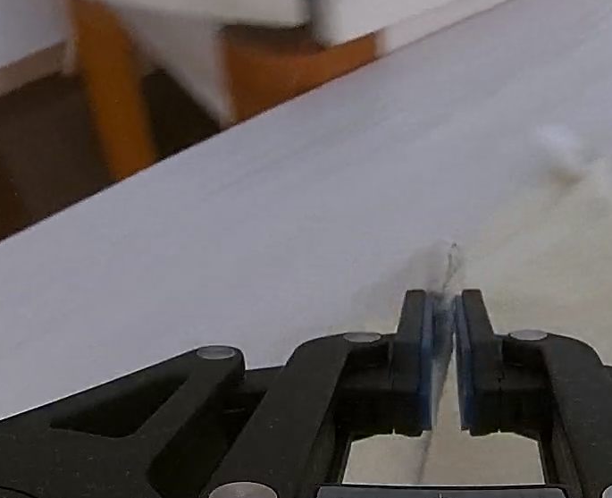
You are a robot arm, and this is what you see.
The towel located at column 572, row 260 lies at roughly 0.273 metres from the camera.
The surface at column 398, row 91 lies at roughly 0.390 metres from the camera.
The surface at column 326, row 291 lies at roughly 0.288 metres from the camera.
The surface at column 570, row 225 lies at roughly 0.290 metres from the camera.
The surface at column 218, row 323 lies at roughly 0.282 metres from the camera.
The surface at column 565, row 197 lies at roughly 0.306 metres from the camera.
